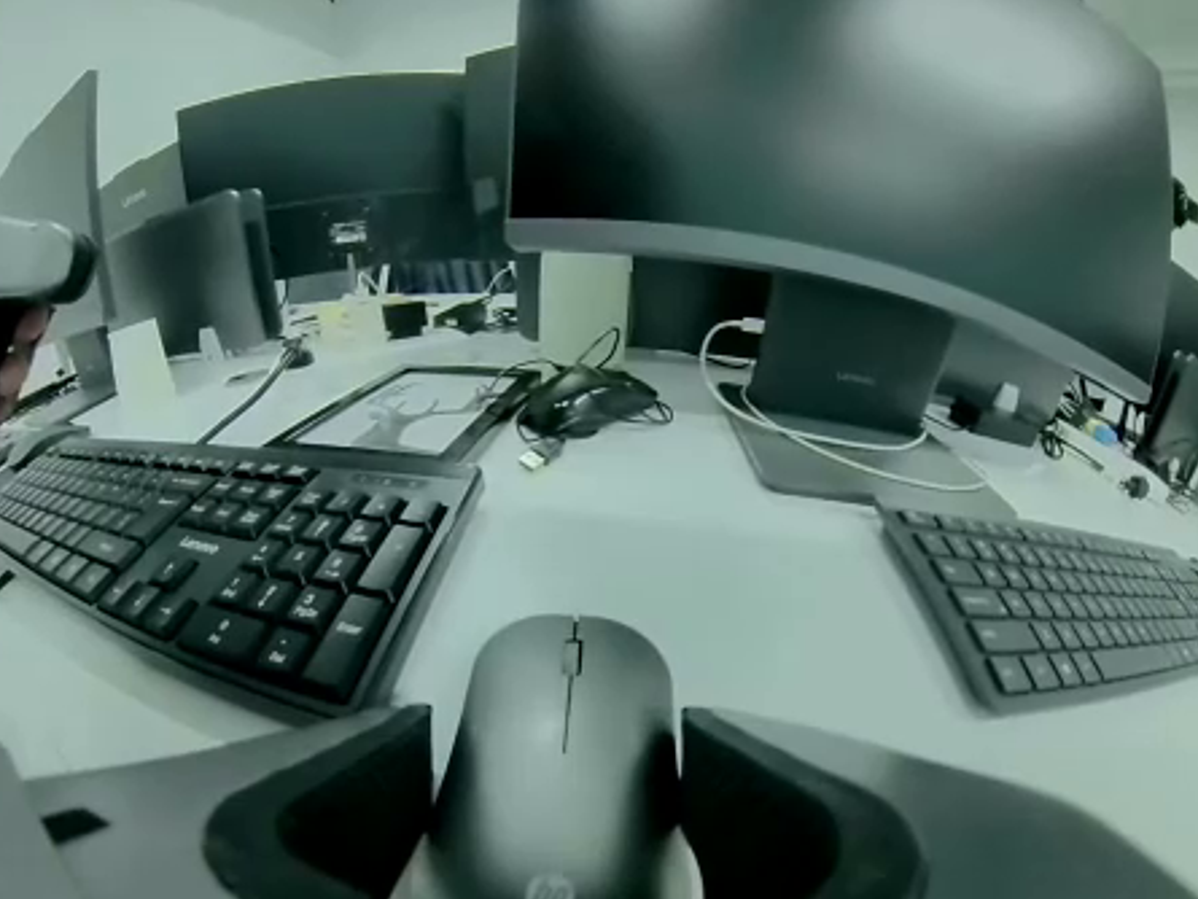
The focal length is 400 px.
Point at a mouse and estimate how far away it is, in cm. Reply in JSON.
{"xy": [577, 402], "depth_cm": 28.5}
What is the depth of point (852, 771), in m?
0.047
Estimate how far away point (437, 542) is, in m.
0.161
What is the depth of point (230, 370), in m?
0.467
